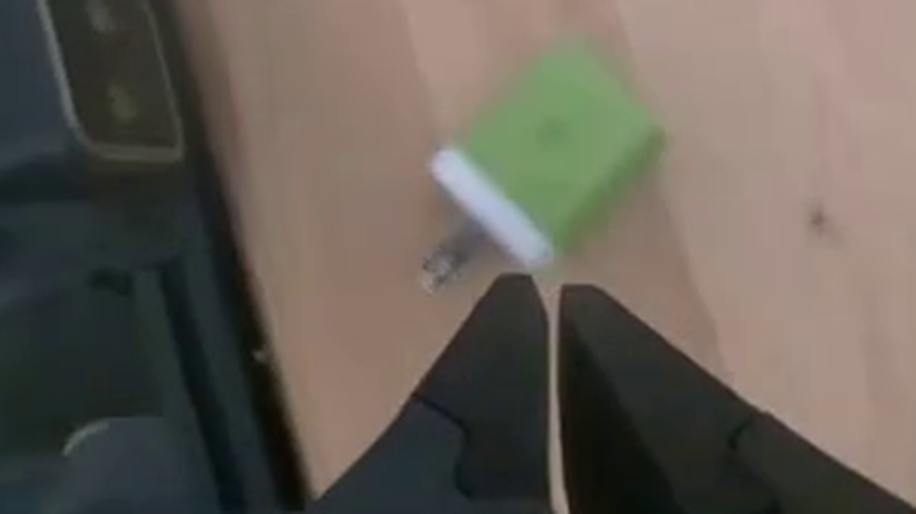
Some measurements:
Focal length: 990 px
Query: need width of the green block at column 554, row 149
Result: 3.8 centimetres.
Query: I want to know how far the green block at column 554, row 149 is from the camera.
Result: 18.5 centimetres.
